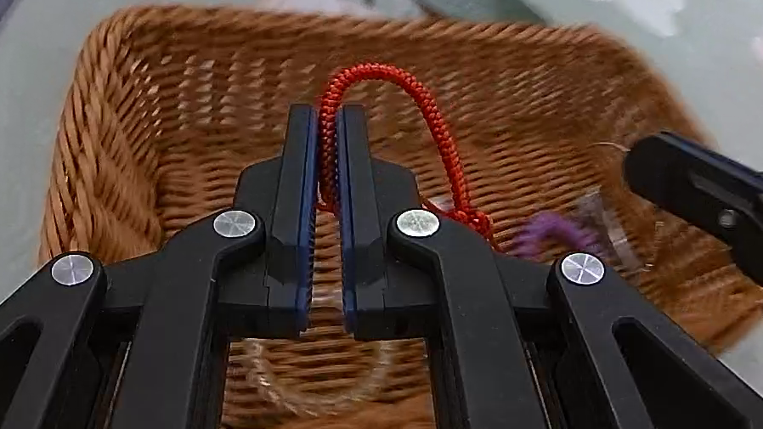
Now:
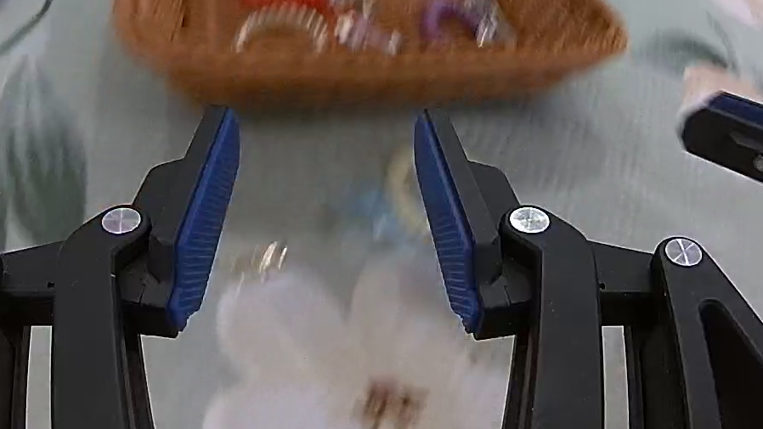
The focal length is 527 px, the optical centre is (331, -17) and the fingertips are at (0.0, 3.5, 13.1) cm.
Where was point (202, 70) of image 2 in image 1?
out of view
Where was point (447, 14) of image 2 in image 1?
[551, 234]
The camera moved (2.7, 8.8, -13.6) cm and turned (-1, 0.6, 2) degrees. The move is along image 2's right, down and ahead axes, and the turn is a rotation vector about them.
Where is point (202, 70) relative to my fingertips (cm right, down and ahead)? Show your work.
In image 1: out of view, so can't triangulate
Depth by eye ≈ 20.8 cm
Right of the camera ≈ -5.3 cm
Down from the camera ≈ 3.6 cm
Offset = (right, down, depth) − fingertips = (-5.3, 3.6, 20.8) − (0.0, 3.5, 13.1) = (-5.3, 0.1, 7.7) cm
Would the fingertips close on that exact spot? no
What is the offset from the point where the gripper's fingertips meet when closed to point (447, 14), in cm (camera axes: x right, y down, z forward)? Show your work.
In image 1: (551, 234)
Lens distortion: too large to triangulate
Depth by eye ≈ 33.8 cm
Right of the camera ≈ 7.6 cm
Down from the camera ≈ 2.0 cm
Offset = (right, down, depth) − fingertips = (7.6, 2.0, 33.8) − (0.0, 3.5, 13.1) = (7.6, -1.5, 20.7) cm
Would the fingertips close on that exact spot? no
